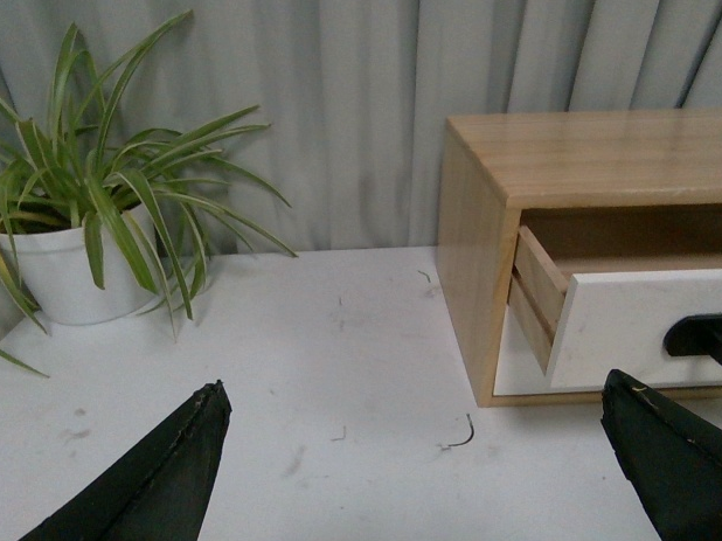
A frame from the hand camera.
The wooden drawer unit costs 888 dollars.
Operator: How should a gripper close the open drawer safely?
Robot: Push its white front gently and straight inward until it is closed.
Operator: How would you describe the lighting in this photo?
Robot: The lighting is soft and fairly dim, without harsh glare.
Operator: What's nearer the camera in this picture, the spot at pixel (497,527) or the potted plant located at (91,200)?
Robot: The spot at pixel (497,527)
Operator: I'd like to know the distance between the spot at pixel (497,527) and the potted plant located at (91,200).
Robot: ~481 millimeters
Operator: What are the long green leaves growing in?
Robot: They are growing in a white pot.
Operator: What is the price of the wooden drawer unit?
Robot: 888 dollars
